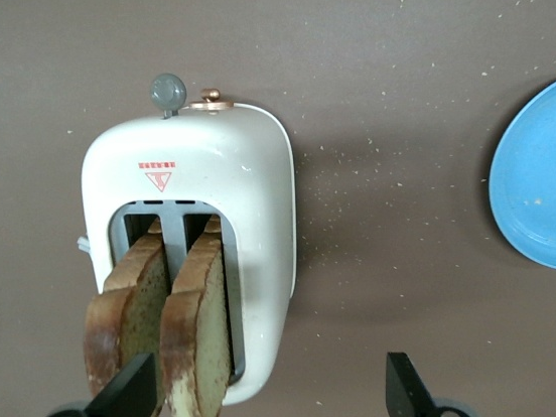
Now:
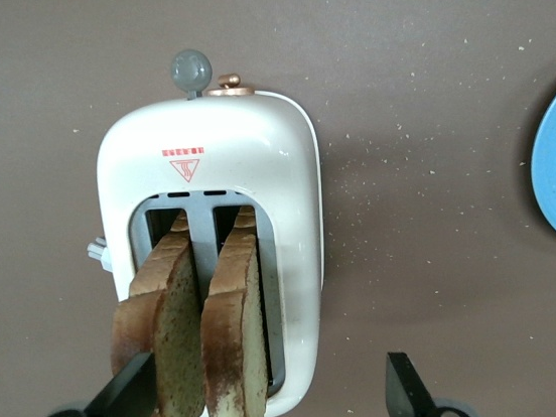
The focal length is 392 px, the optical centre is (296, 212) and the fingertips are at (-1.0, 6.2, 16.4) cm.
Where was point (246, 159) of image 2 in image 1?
[212, 174]
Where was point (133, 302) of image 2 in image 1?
[105, 297]
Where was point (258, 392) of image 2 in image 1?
[216, 379]
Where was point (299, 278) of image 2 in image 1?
[259, 280]
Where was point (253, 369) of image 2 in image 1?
[212, 359]
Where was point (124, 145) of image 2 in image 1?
[105, 157]
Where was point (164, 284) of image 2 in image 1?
[134, 282]
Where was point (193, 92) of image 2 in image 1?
[169, 111]
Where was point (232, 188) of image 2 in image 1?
[200, 199]
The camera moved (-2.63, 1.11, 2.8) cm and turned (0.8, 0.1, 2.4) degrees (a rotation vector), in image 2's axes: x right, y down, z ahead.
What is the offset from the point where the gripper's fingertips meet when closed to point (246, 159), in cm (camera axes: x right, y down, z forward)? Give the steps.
Match in image 1: (212, 174)
Lens distortion: small
Corrected for the turn = (212, 174) rotated by (-0.8, -0.1, -2.4) degrees = (210, 183)
Disparity in x = 210 - 246 = -36 px
Pixels from centre = 210 - 296 = -86 px
Depth = (focal length * move right - pixels from centre * move ahead) / disparity = (392 * (-2.63) - (-86) * 2.8) / (-36) = (-1030.96 - (-240.8)) / (-36) = -790.16 / (-36) = 21.9 cm
Right of the camera = (x - centre x) * depth / focal length = (246 - 296) * 21.9 / 392 = -2.8 cm
Down from the camera = (y - centre y) * depth / focal length = (159 - 212) * 21.9 / 392 = -3.0 cm
Offset = (right, down, depth) - fingertips = (-2.8, -3.0, 21.9) - (-1.0, 6.2, 16.4) = (-1.8, -9.2, 5.5) cm
Between the fingers? no
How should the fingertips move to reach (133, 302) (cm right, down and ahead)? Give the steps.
Match in image 1: (105, 297)
Lens distortion: small
Corrected for the turn = (105, 297) rotated by (-0.8, -0.1, -2.4) degrees = (107, 311)
Disparity in x = 107 - 133 = -26 px
Pixels from centre = 107 - 296 = -189 px
Depth = (focal length * move right - pixels from centre * move ahead) / disparity = (392 * (-2.63) - (-189) * 2.8) / (-26) = (-1030.96 - (-529.2)) / (-26) = -501.76 / (-26) = 19.3 cm
Right of the camera = (x - centre x) * depth / focal length = (133 - 296) * 19.3 / 392 = -8.0 cm
Down from the camera = (y - centre y) * depth / focal length = (302 - 212) * 19.3 / 392 = 4.4 cm
Offset = (right, down, depth) - fingertips = (-8.0, 4.4, 19.3) - (-1.0, 6.2, 16.4) = (-7.0, -1.8, 2.9) cm
Between the fingers? no
